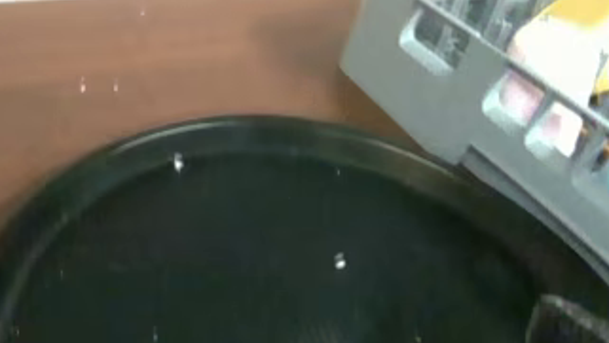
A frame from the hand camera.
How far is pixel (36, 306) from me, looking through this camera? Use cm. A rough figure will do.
Approx. 31 centimeters
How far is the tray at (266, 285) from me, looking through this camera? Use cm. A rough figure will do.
Approx. 36 centimeters
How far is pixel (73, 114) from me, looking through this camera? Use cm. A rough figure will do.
Approx. 44 centimeters
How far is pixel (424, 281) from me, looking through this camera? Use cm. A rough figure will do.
Approx. 39 centimeters
